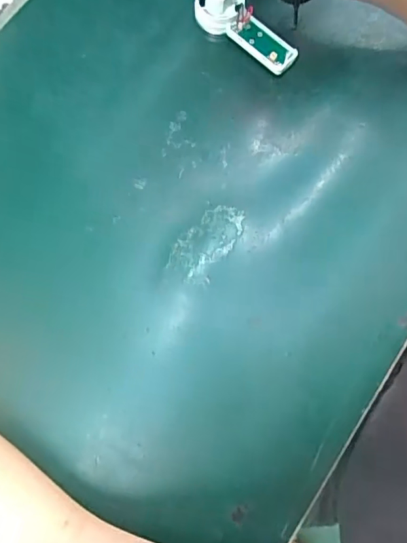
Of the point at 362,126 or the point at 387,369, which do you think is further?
the point at 362,126

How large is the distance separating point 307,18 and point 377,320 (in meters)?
0.241

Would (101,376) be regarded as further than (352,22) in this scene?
No

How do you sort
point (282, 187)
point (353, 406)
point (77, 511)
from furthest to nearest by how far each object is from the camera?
point (282, 187) > point (353, 406) > point (77, 511)

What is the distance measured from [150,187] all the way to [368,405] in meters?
0.220

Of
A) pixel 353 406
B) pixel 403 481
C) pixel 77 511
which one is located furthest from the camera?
pixel 353 406

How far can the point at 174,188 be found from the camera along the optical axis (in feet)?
1.153

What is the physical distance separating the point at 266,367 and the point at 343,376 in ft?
0.173

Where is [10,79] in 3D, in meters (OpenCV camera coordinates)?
(-0.154, -0.154, 0.371)

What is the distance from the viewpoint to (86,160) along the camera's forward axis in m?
0.355

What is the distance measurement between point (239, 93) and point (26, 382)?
0.868ft

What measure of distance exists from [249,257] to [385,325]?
4.22 inches

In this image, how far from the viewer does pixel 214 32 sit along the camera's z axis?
1.214ft

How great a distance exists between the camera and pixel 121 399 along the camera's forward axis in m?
0.321

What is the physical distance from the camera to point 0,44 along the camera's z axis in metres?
0.374

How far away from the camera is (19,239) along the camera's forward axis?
0.340m

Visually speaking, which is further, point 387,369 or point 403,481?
point 387,369

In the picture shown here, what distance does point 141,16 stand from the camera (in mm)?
376

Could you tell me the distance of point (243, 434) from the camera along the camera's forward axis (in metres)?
0.319

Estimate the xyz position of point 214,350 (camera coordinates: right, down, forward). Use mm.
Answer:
(8, 55, 329)

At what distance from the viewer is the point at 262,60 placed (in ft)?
1.196

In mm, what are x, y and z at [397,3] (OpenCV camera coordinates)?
(132, -182, 309)

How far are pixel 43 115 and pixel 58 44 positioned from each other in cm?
6.3
